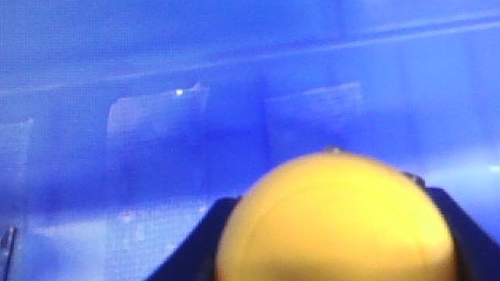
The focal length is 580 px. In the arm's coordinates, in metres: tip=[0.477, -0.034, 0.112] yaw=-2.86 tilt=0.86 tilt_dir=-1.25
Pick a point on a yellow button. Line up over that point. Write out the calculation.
Yellow button: at (338, 265)
Where the gripper would land: (334, 240)
Gap right in the picture: about 0.001 m
Gap up in the picture: about -0.011 m
Picture right, in the arm's axes = (cos(yaw), sin(yaw)) = (cos(-2.86), sin(-2.86)) = (-0.961, -0.278)
Picture up, in the arm's axes = (-sin(yaw), cos(yaw)) = (0.278, -0.961)
Move = gap right * picture right + gap up * picture up = 0.001 * (-0.961, -0.278) + (-0.011) * (0.278, -0.961) = (-0.004, 0.010) m
Goal = tip + move = (0.477, -0.034) + (-0.004, 0.010) = (0.473, -0.024) m
Length of the move = sqrt((-0.004)^2 + 0.010^2) = 0.011 m
Already lined up (within 0.02 m)? 0.011 < 0.02, so yes
